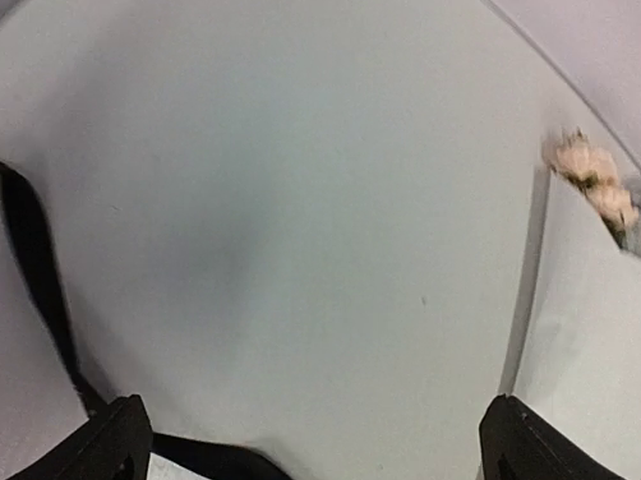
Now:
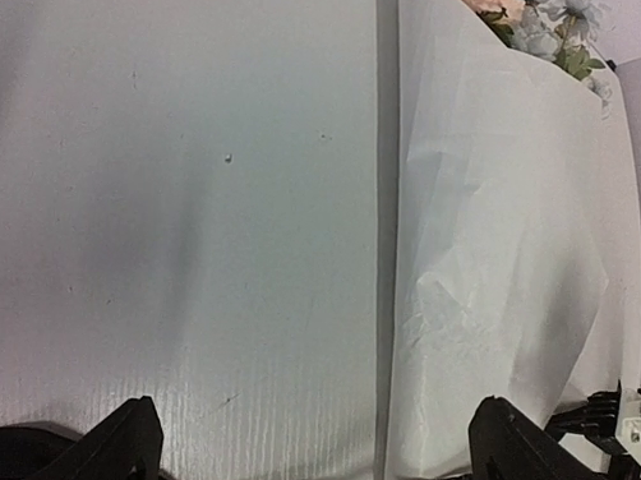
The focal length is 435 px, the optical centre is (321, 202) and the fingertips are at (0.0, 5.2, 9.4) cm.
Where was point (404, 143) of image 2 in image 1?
[535, 312]
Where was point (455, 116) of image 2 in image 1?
[574, 298]
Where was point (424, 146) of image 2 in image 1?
[549, 316]
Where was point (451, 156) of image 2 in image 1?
[565, 327]
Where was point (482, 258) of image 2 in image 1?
[571, 406]
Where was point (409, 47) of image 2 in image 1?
[550, 240]
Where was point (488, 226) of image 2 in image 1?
[579, 383]
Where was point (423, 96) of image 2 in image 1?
[555, 280]
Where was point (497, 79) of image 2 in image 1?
[608, 275]
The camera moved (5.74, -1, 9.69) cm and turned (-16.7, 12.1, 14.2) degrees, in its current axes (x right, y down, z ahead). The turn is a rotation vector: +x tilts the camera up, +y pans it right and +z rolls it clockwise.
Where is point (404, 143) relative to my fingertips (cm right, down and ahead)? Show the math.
Match in image 1: (535, 312)
Lens distortion: too large to triangulate
Depth ≈ 26.0 cm
Right of the camera ≈ 5.1 cm
Down from the camera ≈ -3.6 cm
Offset = (right, down, depth) - fingertips = (5.1, -3.6, 26.0) - (0.0, 5.2, 9.4) = (5.1, -8.8, 16.6) cm
Would closing now pinch that exact spot? no
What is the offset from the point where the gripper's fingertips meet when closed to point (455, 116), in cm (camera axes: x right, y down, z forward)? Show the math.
Match in image 1: (574, 298)
Lens distortion: too large to triangulate
Depth ≈ 25.3 cm
Right of the camera ≈ 8.2 cm
Down from the camera ≈ -5.2 cm
Offset = (right, down, depth) - fingertips = (8.2, -5.2, 25.3) - (0.0, 5.2, 9.4) = (8.2, -10.4, 15.9) cm
Would closing now pinch that exact spot? no
